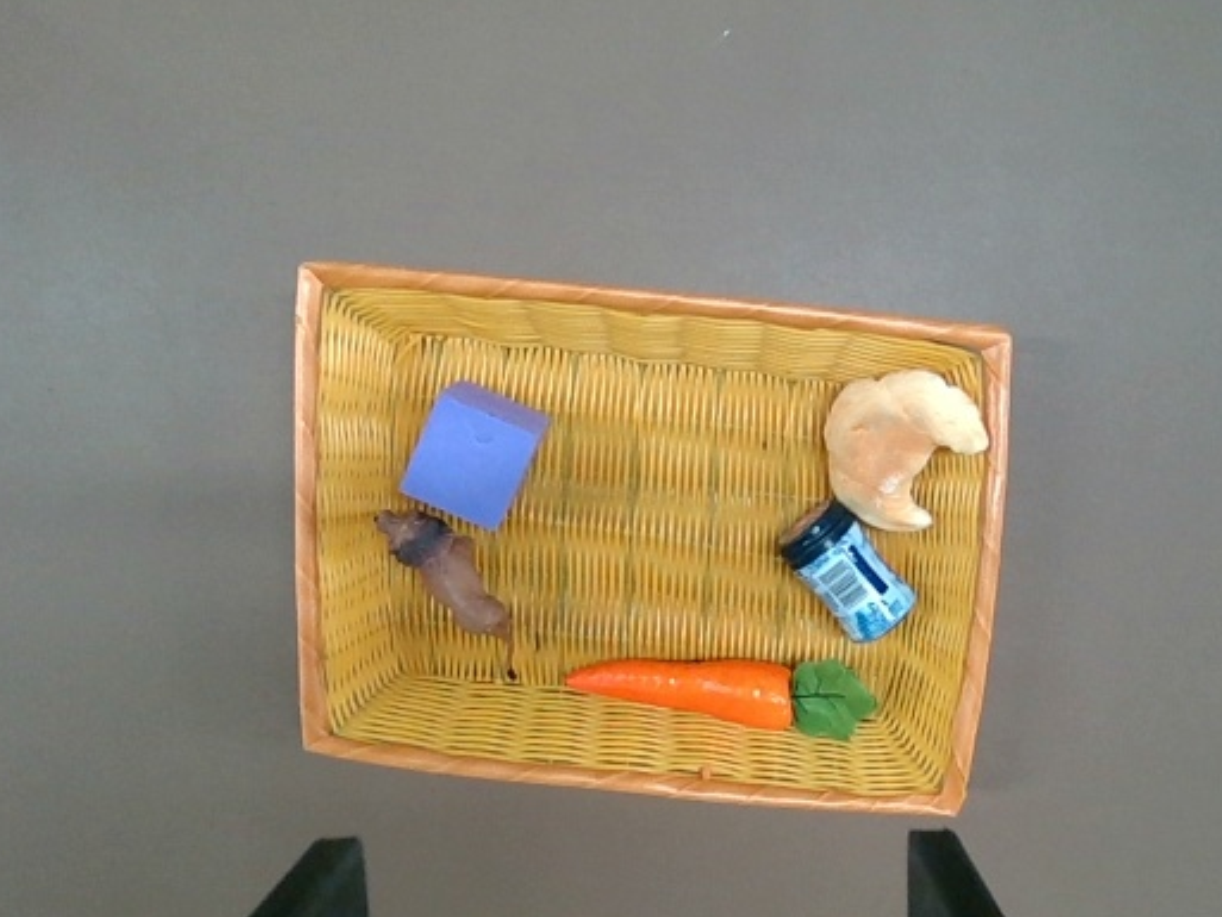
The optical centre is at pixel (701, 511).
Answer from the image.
(1) Find the orange toy carrot in the camera frame (x right, y down, z forward) and report its coordinates in cm.
Solution: (2.8, 11.0, 56.3)
